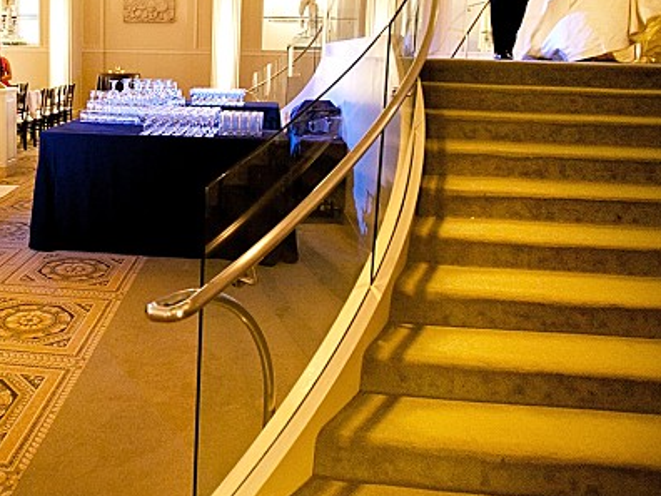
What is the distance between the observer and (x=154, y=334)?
349 cm

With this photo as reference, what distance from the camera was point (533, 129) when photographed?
11.8 feet

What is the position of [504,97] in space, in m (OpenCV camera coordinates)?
(0.90, -0.82, 3.78)

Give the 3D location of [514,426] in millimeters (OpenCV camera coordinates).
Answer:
(555, 556, 2424)

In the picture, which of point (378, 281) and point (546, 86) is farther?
point (546, 86)

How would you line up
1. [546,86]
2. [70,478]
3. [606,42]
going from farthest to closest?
[606,42] → [546,86] → [70,478]

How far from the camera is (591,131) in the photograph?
362cm

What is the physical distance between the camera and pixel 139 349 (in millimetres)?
3310

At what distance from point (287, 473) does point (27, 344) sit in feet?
5.66

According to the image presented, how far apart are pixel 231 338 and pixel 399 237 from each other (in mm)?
1027

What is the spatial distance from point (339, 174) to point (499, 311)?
0.89 m

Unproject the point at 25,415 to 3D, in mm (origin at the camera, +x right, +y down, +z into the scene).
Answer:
(-1248, 692, 2602)

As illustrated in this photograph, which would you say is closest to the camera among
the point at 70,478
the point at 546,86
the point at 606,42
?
the point at 70,478

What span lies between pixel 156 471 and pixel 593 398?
1514mm

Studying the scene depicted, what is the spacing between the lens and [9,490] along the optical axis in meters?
2.17

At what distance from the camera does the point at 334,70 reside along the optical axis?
20.3 ft

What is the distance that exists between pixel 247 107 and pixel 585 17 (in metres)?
2.93

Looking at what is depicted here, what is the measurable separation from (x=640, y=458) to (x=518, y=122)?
5.81 ft

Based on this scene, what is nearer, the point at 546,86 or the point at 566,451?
the point at 566,451

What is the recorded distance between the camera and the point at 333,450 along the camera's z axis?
89.1 inches

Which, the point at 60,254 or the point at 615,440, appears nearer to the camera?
the point at 615,440

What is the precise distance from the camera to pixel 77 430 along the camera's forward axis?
8.43ft

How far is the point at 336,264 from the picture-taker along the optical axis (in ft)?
8.95
